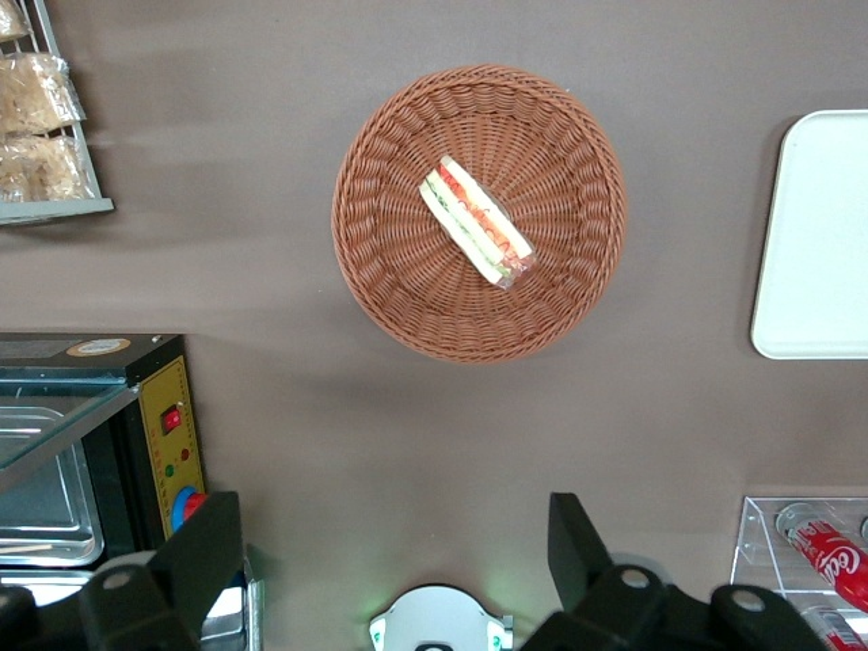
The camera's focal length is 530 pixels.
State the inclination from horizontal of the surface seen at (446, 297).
around 5 deg

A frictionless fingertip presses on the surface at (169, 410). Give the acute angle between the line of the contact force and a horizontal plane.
around 2 deg

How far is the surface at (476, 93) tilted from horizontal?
around 62 deg

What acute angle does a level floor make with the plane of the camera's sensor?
around 16 deg

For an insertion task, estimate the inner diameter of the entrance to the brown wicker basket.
around 11 inches

